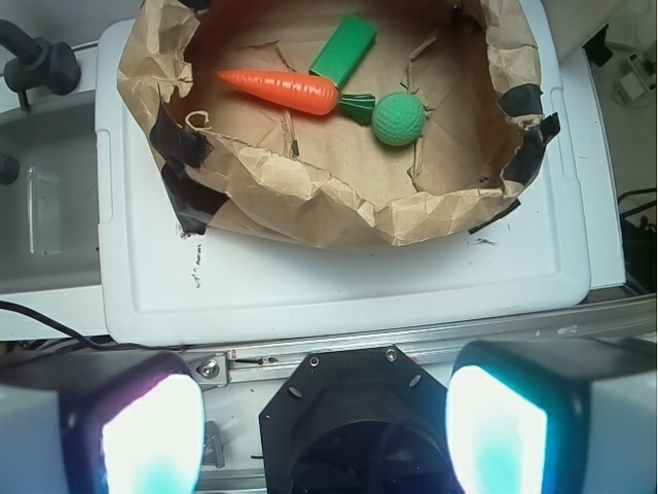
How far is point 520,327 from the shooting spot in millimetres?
272

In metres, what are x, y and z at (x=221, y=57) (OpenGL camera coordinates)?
(-0.078, 0.166, -0.282)

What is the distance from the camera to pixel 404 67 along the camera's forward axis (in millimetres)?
272

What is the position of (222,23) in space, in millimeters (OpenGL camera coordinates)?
(-76, 193, -275)

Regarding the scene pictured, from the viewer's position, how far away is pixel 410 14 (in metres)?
0.272

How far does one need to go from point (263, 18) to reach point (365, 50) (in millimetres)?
91

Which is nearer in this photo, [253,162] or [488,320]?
[253,162]

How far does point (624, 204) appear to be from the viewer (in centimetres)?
27.5

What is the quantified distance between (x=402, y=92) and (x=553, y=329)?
23.3 cm

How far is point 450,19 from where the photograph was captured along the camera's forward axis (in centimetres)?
26.0

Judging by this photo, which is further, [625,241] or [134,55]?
[625,241]

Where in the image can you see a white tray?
(339, 279)

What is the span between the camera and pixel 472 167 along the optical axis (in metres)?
0.259

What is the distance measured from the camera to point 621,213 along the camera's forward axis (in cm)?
27.5

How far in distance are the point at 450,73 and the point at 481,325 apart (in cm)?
20.6

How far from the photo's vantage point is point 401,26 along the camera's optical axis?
0.895 feet

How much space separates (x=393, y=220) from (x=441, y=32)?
194 millimetres

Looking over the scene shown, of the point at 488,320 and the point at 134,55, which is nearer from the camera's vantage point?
the point at 134,55
